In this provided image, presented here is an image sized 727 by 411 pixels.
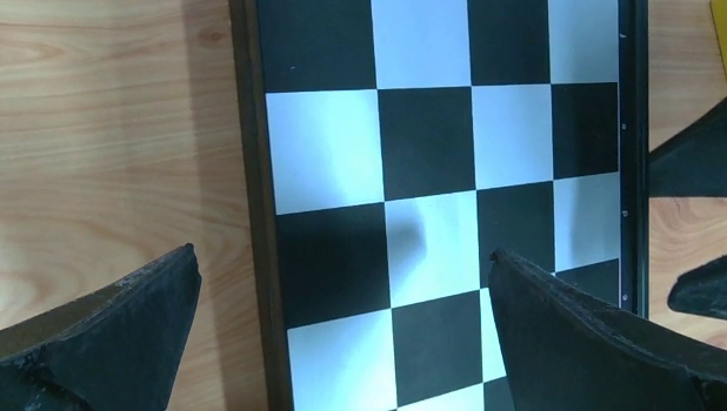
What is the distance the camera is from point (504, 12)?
0.176 meters

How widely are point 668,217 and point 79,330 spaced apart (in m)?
0.294

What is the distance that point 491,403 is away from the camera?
0.623 ft

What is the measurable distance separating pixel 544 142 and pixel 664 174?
0.072 m

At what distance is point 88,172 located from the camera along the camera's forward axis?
0.161m

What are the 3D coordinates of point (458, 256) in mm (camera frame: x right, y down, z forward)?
(33, 18, 178)

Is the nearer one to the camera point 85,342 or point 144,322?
point 85,342

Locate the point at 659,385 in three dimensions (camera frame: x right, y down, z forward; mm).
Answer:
(41, 25, 71)

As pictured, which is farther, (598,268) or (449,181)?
(598,268)

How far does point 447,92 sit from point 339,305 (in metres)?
0.079

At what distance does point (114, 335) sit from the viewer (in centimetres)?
9.4

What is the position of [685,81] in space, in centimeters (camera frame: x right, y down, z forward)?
(17.5, -6.8, 27.9)

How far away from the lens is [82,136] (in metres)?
0.160

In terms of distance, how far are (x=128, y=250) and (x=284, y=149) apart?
67 mm

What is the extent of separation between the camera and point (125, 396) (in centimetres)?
9.9

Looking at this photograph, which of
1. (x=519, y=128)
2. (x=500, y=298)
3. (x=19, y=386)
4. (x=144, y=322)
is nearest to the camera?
(x=19, y=386)

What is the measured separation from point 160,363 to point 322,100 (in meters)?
0.085

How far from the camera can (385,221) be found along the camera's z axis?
0.165 metres

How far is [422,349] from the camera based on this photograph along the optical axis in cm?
17.5

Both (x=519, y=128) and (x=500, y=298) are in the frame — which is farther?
(x=519, y=128)

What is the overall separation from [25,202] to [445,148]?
13.5 cm

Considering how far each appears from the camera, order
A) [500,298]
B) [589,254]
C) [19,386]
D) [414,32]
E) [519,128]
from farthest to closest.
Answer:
[589,254] > [519,128] > [414,32] > [500,298] > [19,386]

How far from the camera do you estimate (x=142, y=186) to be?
6.64 inches
